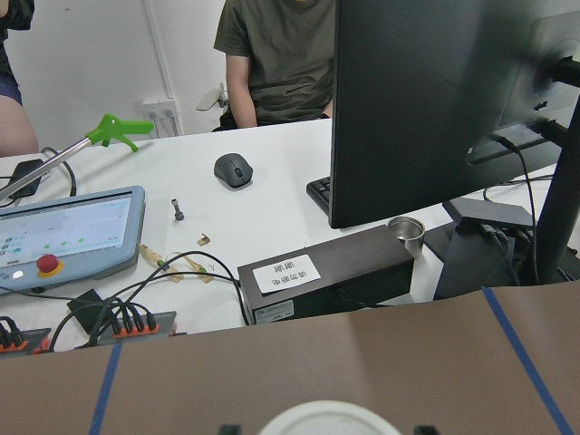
* **more remote of the spot at 9,217 and the spot at 144,62:** the spot at 144,62
* **3D dist the spot at 563,270 to the spot at 169,98:** 2061 mm
* **depth excess of the spot at 67,289 over the spot at 457,382:** 266 mm
